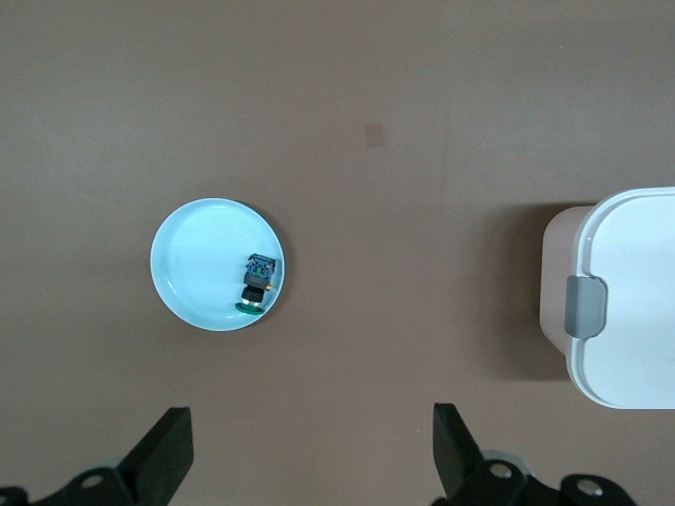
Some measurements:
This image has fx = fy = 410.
- the light blue plate at (205,242) separation from fingertips: 45cm
